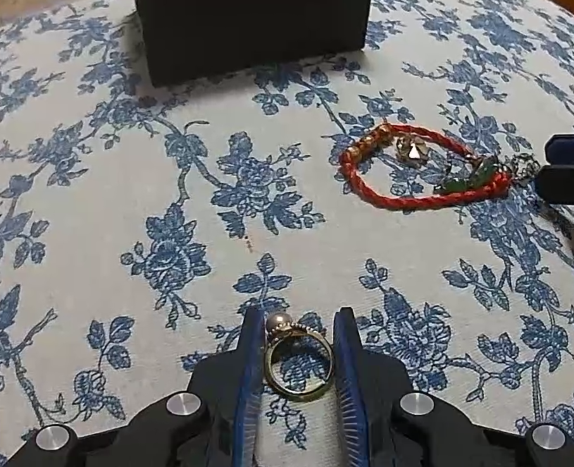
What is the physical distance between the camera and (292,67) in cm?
23.0

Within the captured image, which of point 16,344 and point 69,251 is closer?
point 16,344

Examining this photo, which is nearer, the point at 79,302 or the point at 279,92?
the point at 79,302

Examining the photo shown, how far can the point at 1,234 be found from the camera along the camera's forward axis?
0.154 meters

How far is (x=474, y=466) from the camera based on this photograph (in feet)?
0.202

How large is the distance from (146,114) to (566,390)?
0.215 metres

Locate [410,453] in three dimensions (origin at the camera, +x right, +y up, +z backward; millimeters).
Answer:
(22, -41, -70)

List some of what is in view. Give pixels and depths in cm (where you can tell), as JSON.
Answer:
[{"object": "open black box", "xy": [252, 9], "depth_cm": 19.9}, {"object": "blue-floral cloth", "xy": [34, 171], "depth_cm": 17.6}, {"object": "gold ring", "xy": [299, 362]}]

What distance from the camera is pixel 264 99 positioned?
0.688 feet

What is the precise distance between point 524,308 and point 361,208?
0.240 ft

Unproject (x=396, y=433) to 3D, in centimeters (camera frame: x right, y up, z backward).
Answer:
(2.1, -3.8, -7.5)

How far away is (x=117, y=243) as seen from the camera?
15.3 centimetres

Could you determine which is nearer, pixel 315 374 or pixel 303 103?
pixel 315 374

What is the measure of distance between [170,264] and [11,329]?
6.5cm

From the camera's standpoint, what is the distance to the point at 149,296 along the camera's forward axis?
14.0 centimetres

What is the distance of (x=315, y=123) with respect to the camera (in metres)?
0.198

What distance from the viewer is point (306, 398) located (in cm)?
12.1

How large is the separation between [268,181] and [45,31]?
24.6 cm
